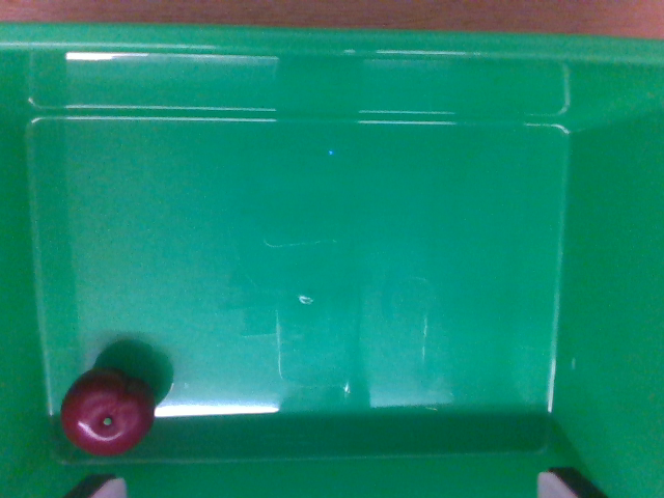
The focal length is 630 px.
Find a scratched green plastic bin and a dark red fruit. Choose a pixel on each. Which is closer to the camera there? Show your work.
Scratched green plastic bin: at (381, 244), depth ≈ 41.7 cm
Dark red fruit: at (107, 414), depth ≈ 37.4 cm
Comparison: 37.4 < 41.7
Answer: dark red fruit
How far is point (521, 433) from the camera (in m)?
0.442
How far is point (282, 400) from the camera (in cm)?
43.0
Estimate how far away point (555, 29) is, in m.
0.400
